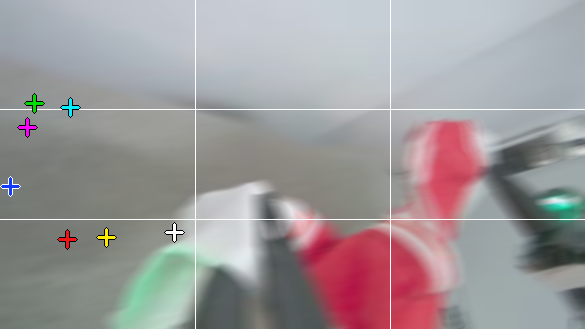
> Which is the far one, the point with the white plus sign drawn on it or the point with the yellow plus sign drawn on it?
point with the white plus sign drawn on it
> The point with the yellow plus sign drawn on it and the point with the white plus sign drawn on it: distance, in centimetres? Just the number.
5.4
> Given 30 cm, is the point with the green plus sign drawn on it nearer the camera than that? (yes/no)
Yes
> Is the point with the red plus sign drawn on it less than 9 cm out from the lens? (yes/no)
No
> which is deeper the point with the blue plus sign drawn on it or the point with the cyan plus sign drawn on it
point with the cyan plus sign drawn on it
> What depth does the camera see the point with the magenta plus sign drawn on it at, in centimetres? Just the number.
17.5
